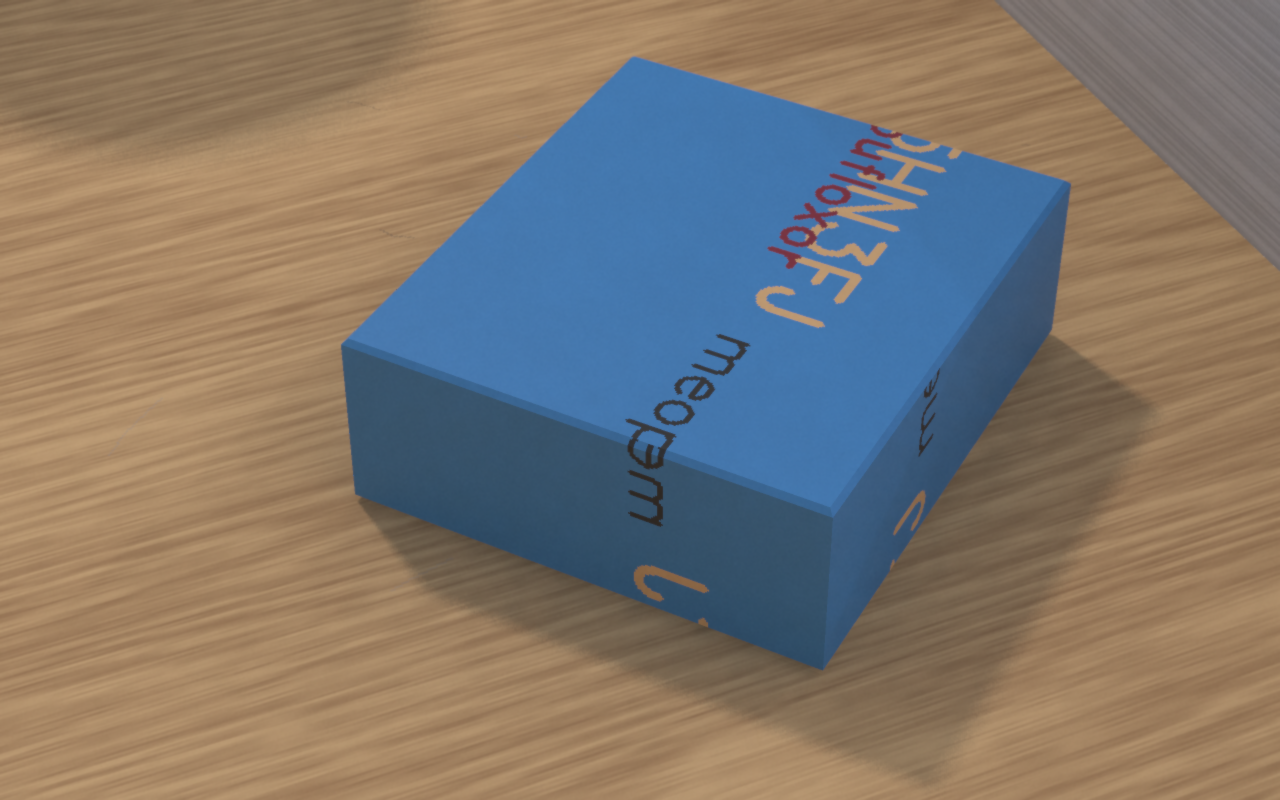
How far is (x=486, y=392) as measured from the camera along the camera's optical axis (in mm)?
339

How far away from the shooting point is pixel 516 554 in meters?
0.355

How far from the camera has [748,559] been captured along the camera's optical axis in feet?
1.091

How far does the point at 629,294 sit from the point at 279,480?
5.9cm

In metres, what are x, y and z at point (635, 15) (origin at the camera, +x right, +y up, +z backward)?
(-0.001, 0.071, -0.468)

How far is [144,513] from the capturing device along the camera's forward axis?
363mm

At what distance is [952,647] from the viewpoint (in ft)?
1.123

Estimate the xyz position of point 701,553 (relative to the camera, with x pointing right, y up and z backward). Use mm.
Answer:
(8, -20, -336)

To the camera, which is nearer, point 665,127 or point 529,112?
point 665,127

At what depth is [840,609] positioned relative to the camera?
0.336 metres

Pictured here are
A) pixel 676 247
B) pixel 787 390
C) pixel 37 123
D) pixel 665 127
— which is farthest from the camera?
pixel 37 123

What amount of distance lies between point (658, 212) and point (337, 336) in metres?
0.058

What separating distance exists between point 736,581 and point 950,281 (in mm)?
55

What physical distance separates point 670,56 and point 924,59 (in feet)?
0.149

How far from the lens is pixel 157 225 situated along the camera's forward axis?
16.41 inches

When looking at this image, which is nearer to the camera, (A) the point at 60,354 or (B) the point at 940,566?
(B) the point at 940,566

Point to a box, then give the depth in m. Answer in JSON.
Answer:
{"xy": [710, 352], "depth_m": 0.345}

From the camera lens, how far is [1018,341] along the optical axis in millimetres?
378
